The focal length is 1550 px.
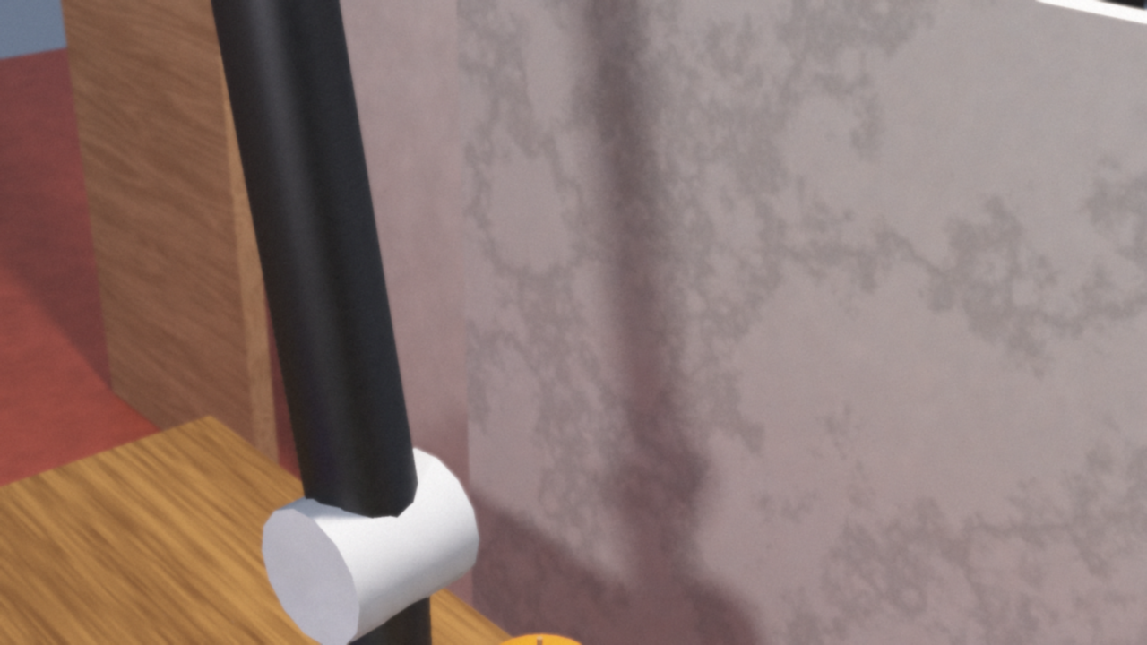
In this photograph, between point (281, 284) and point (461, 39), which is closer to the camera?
point (281, 284)

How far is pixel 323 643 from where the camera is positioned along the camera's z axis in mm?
558

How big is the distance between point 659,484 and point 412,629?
1.595 ft

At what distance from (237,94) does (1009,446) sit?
0.472m

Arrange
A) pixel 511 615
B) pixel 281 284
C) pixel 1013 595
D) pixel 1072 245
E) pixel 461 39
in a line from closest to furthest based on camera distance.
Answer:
pixel 281 284, pixel 1072 245, pixel 1013 595, pixel 461 39, pixel 511 615

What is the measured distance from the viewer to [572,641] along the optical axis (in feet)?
2.271

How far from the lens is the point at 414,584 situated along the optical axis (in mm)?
554

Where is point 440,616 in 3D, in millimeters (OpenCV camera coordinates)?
(-71, 157, 826)

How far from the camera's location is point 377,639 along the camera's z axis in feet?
1.847

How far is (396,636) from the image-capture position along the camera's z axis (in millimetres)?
565

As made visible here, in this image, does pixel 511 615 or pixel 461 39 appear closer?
pixel 461 39

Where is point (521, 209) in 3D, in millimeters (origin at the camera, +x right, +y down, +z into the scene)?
(-36, -78, 1075)

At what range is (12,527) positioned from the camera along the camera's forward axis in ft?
2.965

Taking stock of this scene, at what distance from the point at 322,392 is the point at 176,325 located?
192.7 centimetres

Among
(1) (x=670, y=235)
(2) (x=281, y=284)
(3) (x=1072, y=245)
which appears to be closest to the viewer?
(2) (x=281, y=284)

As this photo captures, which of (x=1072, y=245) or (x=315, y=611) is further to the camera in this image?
(x=1072, y=245)

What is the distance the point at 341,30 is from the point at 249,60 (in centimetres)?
3.3

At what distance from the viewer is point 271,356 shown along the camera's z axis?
2.804 m

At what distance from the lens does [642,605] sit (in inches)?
43.06

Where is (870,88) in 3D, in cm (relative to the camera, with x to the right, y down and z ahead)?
(15.5, -12.2, 81.1)

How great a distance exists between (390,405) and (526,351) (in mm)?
578

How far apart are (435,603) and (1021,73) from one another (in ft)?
1.333

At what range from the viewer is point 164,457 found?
3.210ft
